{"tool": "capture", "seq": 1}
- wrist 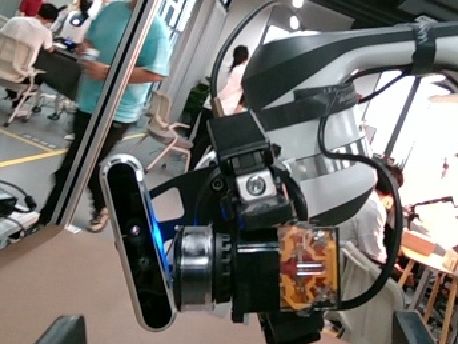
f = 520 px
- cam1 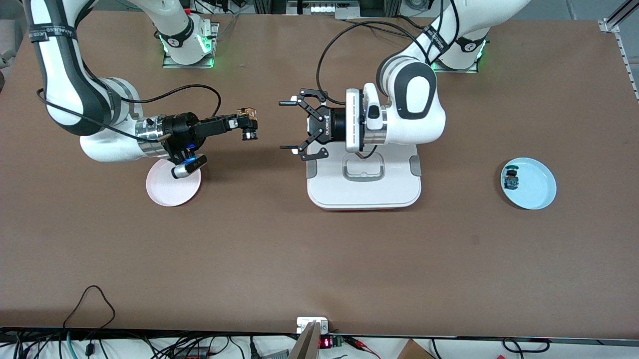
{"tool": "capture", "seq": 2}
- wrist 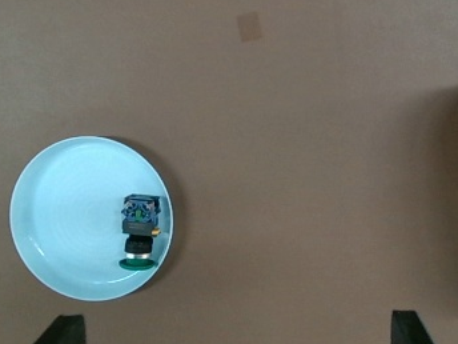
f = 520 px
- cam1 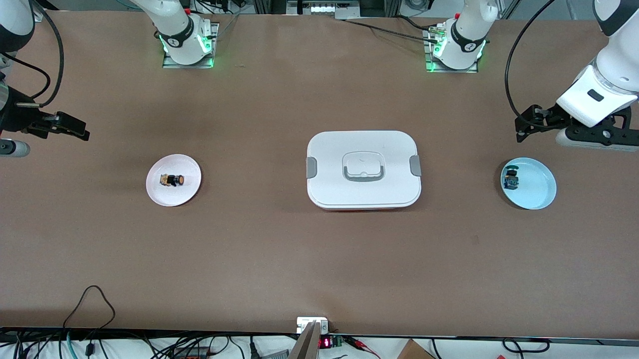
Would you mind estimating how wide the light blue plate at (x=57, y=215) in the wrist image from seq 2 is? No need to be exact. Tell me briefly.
18 cm, roughly.
